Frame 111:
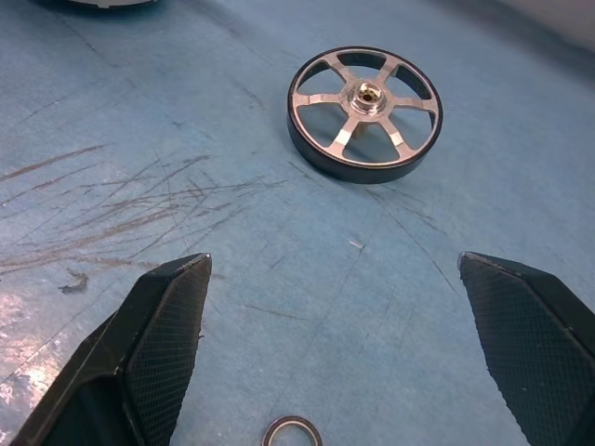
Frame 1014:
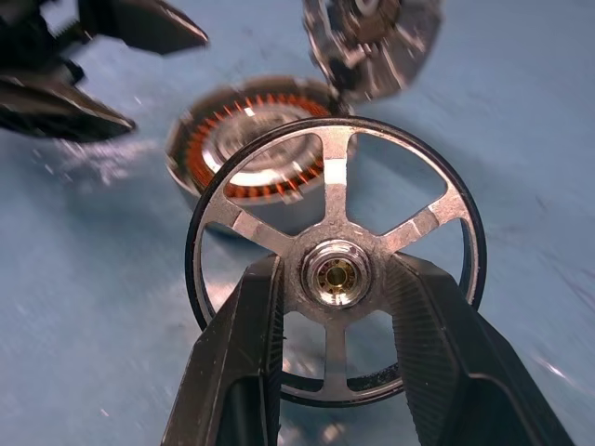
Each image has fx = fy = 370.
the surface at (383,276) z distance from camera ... 3.8 inches
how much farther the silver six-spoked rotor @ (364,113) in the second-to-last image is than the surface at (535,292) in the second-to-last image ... 4.7 inches
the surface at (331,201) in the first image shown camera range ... 7.2 inches
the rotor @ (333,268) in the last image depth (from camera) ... 3.8 inches
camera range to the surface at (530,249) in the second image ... 6.6 inches
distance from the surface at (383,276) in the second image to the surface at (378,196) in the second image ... 4.0 inches
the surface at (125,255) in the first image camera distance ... 5.5 inches
